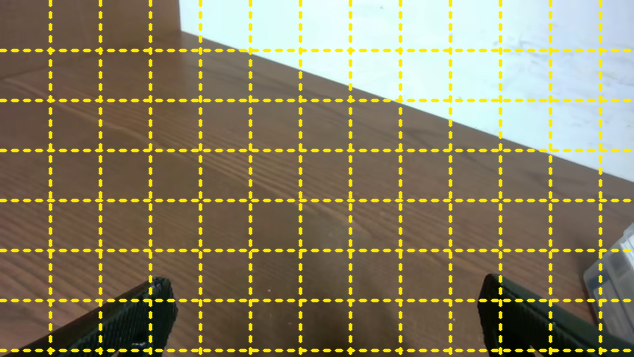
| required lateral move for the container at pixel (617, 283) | Right |
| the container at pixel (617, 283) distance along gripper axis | 0.15 m |
